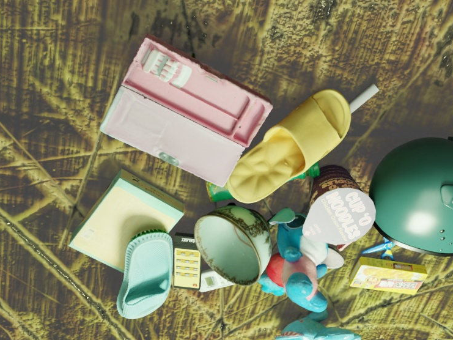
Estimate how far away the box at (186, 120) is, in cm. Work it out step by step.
Endpoints: (123, 78), (249, 146)
Real size ≈ 23.4 cm
Size in pixels = √((249 − 123)² + (146 − 78)²) = 143 px
Focal length ≈ 560 px
Depth = focal length × real size / size in pixels = 560 × 23.4 / 143 = 91.6 cm
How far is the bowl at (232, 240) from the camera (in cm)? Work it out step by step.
Endpoints: (234, 204), (234, 283)
Real size ≈ 15.0 cm
Size in pixels = 283 − 204 = 79 px
Depth = focal length × real size / size in pixels = 560 × 15.0 / 79 = 106.3 cm
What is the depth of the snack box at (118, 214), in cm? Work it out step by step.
Endpoints: (156, 186), (99, 261)
Real size ≈ 18.2 cm
Size in pixels = √((156 − 99)² + (261 − 186)²) = 94 px
Depth = focal length × real size / size in pixels = 560 × 18.2 / 94 = 108.4 cm
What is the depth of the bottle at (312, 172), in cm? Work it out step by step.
Endpoints: (207, 192), (319, 173)
Real size ≈ 21.1 cm
Size in pixels = √((319 − 207)² + (192 − 173)²) = 114 px
Depth = focal length × real size / size in pixels = 560 × 21.1 / 114 = 103.6 cm
